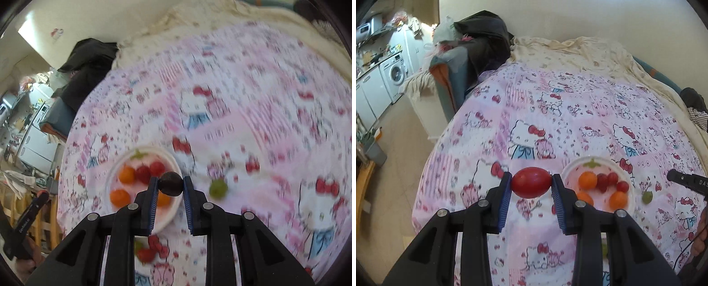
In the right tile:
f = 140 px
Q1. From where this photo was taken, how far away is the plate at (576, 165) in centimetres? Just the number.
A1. 30.6

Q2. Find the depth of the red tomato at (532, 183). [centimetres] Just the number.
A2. 10.7

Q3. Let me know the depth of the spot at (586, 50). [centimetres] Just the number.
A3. 102.2

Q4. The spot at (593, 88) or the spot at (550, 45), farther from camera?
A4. spot at (550, 45)

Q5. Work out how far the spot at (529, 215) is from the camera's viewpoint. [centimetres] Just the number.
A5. 23.9

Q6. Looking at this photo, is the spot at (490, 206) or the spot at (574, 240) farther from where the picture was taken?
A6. spot at (574, 240)

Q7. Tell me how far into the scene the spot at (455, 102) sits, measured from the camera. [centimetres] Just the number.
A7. 39.3

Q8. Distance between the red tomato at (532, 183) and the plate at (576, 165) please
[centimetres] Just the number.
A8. 22.4

